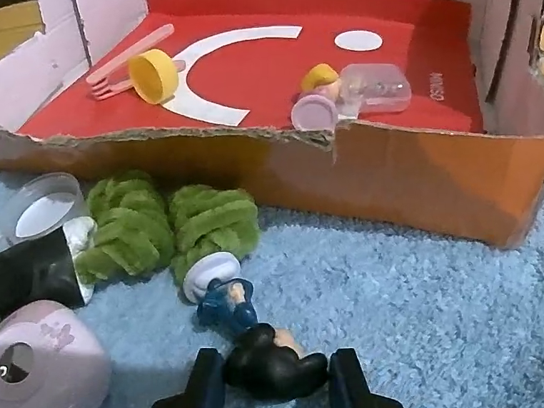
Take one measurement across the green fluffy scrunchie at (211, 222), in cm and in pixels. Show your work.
True size ≈ 2.9 cm
Edges: (175, 234), (259, 231)
Apparent size = sqrt((259 - 175)^2 + (234 - 231)^2) = 84 px
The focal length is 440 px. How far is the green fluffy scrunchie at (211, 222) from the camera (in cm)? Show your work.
Depth = focal length * true size / apparent size = 440 * 2.9 / 84 = 15.2 cm
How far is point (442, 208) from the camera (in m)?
0.15
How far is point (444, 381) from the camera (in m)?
0.12
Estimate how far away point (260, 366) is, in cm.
11.5
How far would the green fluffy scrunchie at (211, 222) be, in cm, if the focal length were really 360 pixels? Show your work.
Depth = focal length * true size / apparent size = 360 * 2.9 / 84 = 12.4 cm
